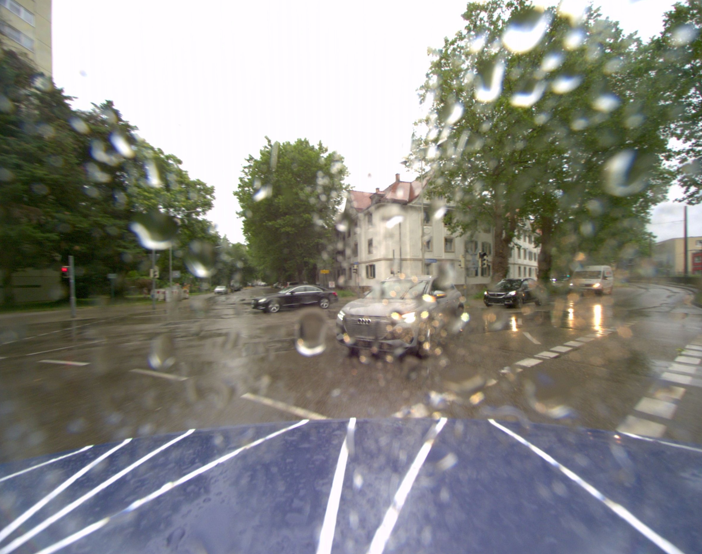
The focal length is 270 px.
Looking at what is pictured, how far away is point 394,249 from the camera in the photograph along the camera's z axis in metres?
29.5

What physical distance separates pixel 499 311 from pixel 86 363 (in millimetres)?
15209

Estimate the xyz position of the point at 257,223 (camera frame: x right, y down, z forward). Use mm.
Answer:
(-11916, -6852, 34609)

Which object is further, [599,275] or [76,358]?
[599,275]

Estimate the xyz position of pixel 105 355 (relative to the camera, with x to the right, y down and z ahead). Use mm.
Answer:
(-6169, 1985, 6796)

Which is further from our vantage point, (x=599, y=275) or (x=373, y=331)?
(x=599, y=275)

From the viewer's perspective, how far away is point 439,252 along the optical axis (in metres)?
31.1

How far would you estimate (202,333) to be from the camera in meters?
9.72

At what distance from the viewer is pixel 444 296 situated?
259 inches

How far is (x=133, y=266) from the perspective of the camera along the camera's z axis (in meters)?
22.6

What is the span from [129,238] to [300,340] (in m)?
23.9

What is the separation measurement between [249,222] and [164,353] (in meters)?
29.5

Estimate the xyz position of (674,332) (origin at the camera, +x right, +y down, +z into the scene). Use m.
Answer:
(9.37, 1.59, 7.63)

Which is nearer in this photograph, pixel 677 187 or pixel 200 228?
pixel 677 187

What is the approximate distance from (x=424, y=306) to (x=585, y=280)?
24.1 meters

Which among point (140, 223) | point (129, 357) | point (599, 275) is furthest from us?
point (140, 223)

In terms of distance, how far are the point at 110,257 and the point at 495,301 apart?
28.6m

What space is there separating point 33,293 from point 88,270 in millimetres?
14317

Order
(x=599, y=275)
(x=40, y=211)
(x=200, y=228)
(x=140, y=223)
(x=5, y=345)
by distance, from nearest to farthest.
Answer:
(x=5, y=345) < (x=40, y=211) < (x=599, y=275) < (x=140, y=223) < (x=200, y=228)

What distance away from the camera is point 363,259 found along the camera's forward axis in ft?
110

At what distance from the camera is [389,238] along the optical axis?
29349 mm

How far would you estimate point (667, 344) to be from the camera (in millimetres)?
6155

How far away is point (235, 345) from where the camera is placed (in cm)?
733
